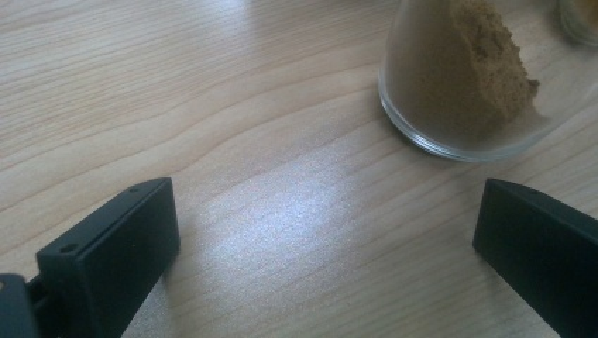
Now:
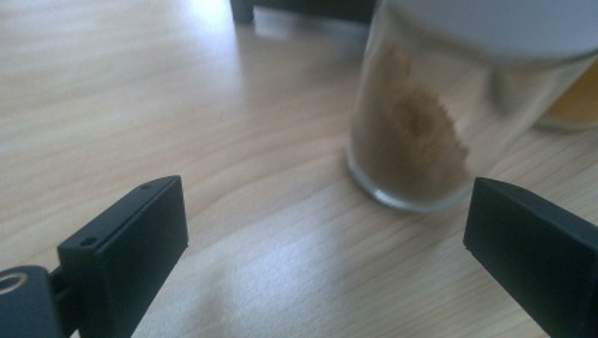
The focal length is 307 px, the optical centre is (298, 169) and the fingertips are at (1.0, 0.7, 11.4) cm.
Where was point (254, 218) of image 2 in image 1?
[264, 168]
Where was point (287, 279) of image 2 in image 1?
[304, 241]
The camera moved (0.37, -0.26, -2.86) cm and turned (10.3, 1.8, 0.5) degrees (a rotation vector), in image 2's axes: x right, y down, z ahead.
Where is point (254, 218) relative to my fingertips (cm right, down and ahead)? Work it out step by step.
Same point in image 1: (264, 168)
Lens distortion: small
With the camera's turn undone = (264, 168) rotated by (-10.3, -1.8, -0.5) degrees = (254, 224)
Shift in y = 224 - 218 = 6 px, too small to triangulate
Depth by eye: about 14.7 cm
Right of the camera = (x - centre x) * depth / focal length = (254 - 298) * 14.7 / 307 = -2.1 cm
Down from the camera = (y - centre y) * depth / focal length = (218 - 169) * 14.7 / 307 = 2.3 cm
Offset = (right, down, depth) - fingertips = (-2.1, 2.3, 14.7) - (1.0, 0.7, 11.4) = (-3.1, 1.6, 3.3) cm
Would closing now pinch that exact spot? no
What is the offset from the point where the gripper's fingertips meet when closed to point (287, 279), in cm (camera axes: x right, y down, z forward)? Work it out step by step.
Same point in image 1: (304, 241)
Lens distortion: small
With the camera's turn undone = (304, 241) rotated by (-10.3, -1.8, -0.5) degrees = (295, 302)
Shift in y = 302 - 279 = 23 px
Pixels from centre = 302 - 169 = 133 px
Depth = (focal length * move down - pixels from centre * move ahead) / shift = (307 * (-0.26) - 133 * (-2.86)) / 23 = (-79.82 - (-380.38)) / 23 = 300.56 / 23 = 13.1 cm
Right of the camera = (x - centre x) * depth / focal length = (287 - 298) * 13.1 / 307 = -0.5 cm
Down from the camera = (y - centre y) * depth / focal length = (279 - 169) * 13.1 / 307 = 4.7 cm
Offset = (right, down, depth) - fingertips = (-0.5, 4.7, 13.1) - (1.0, 0.7, 11.4) = (-1.5, 4.0, 1.7) cm
Would closing now pinch that exact spot? no
